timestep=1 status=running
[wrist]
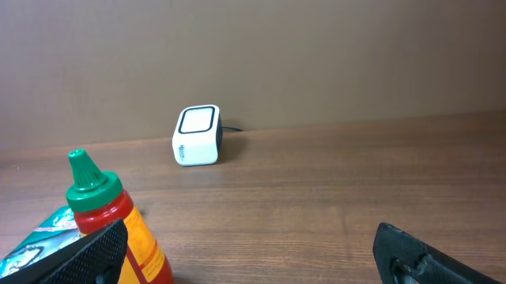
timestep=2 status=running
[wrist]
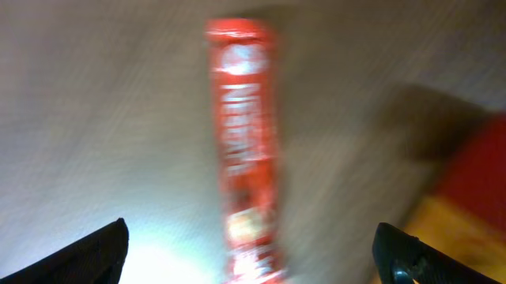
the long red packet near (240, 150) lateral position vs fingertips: left 0.6 cm
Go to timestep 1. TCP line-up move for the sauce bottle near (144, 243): left 10.1 cm, down 11.7 cm
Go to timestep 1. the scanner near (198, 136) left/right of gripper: left
